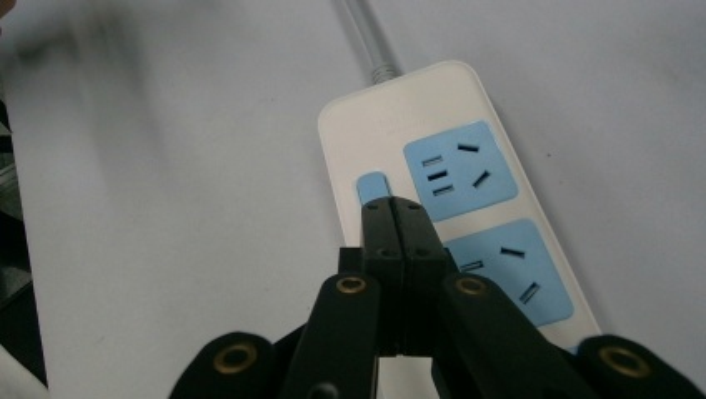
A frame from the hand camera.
> The blue switch at (372, 185) from the point at (208, 122), distance in m? Number only.
0.122
> Give me the depth of the blue switch at (372, 185). In m, please. Number only.
0.141
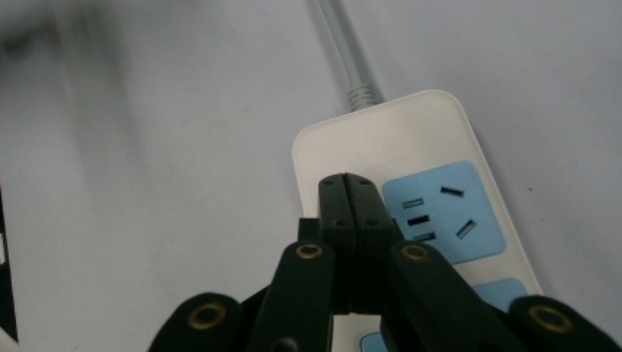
> The point at (600, 195) from the strip at (374, 138), distance in m? Number only.
0.095
> Give me the depth of the strip at (374, 138). In m, please. Number only.
0.127
